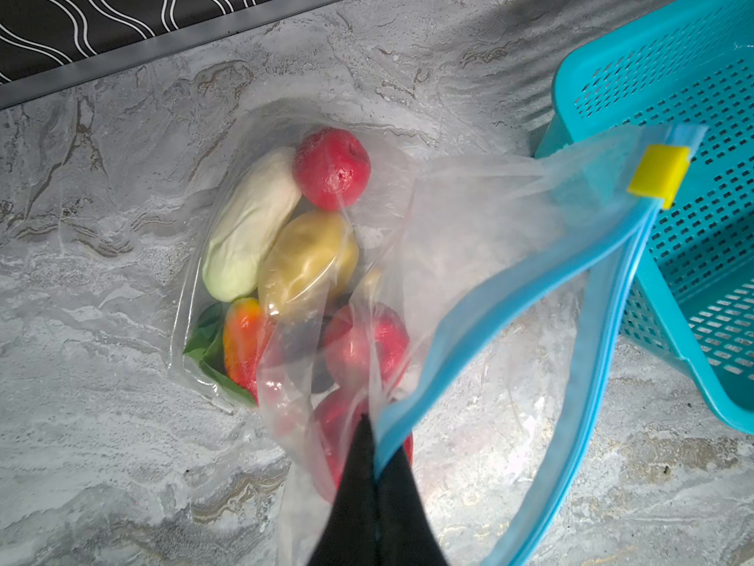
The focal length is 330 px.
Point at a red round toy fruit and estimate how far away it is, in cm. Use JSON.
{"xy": [332, 159], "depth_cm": 25.7}
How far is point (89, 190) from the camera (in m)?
0.295
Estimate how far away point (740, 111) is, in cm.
35.0
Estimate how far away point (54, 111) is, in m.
0.300
